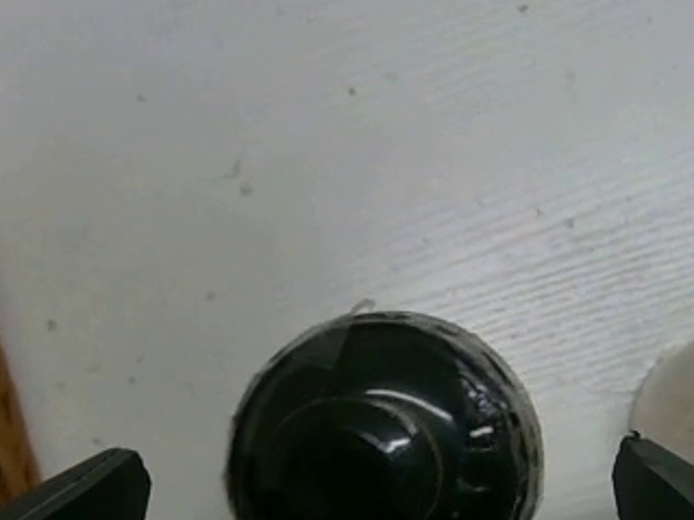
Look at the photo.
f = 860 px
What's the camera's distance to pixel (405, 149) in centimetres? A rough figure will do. I'd say 28 cm.
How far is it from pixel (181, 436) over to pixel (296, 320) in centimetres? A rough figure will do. Best guess: 5 cm.
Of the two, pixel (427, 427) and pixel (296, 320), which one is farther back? Pixel (296, 320) is deeper.
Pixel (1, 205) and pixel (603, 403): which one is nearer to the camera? Pixel (603, 403).
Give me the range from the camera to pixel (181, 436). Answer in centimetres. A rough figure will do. 27 cm.
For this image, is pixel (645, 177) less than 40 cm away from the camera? yes
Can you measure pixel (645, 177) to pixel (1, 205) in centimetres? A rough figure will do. Roughly 21 cm.
